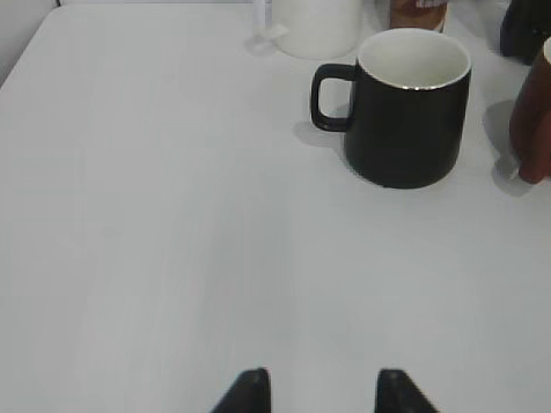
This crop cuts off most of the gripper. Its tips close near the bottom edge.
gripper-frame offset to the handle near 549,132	Right 16.1 centimeters, up 1.2 centimeters, forward 29.9 centimeters
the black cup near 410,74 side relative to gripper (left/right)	Right
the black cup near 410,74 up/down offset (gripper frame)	Up 4.7 centimeters
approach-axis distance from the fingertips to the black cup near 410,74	36.6 centimeters
